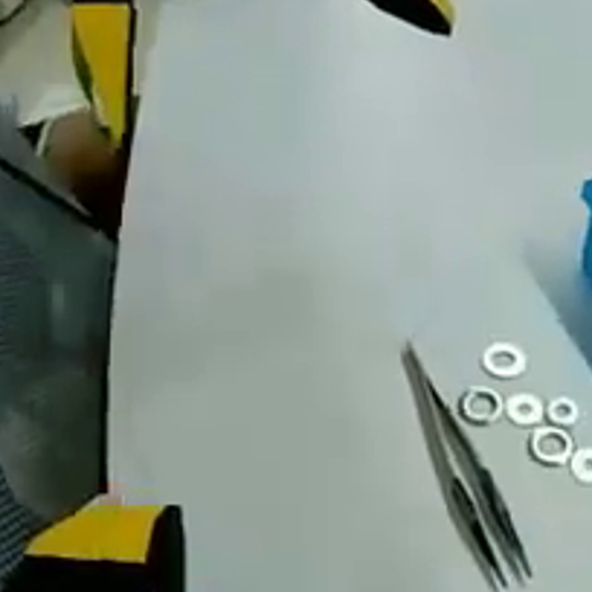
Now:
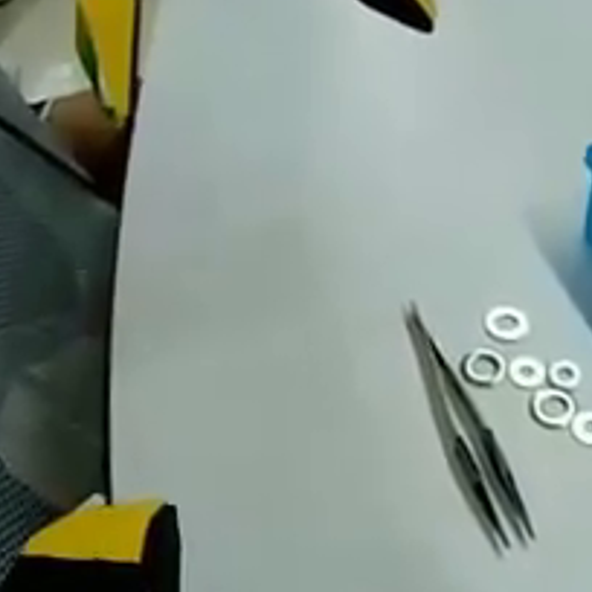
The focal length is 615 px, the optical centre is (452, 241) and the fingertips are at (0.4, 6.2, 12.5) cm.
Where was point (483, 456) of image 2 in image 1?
[480, 496]
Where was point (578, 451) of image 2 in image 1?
[577, 489]
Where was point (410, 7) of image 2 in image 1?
[426, 9]
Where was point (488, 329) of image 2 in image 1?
[486, 366]
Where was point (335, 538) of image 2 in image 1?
[333, 576]
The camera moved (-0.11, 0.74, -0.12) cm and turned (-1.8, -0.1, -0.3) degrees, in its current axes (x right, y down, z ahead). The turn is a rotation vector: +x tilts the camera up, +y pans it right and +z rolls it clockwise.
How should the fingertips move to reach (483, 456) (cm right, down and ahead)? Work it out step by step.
In image 1: (480, 496)
Lens distortion: too large to triangulate
Depth by eye: about 22.7 cm
Right of the camera: about 1.2 cm
Down from the camera: about 8.3 cm
Offset = (right, down, depth) - fingertips = (1.2, 8.3, 22.7) - (0.4, 6.2, 12.5) = (0.8, 2.1, 10.2) cm
Between the fingers? no
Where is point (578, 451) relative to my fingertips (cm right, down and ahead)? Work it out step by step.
In image 1: (577, 489)
Lens distortion: too large to triangulate
Depth by eye: about 23.0 cm
Right of the camera: about 5.0 cm
Down from the camera: about 8.3 cm
Offset = (right, down, depth) - fingertips = (5.0, 8.3, 23.0) - (0.4, 6.2, 12.5) = (4.6, 2.1, 10.5) cm
Between the fingers? no
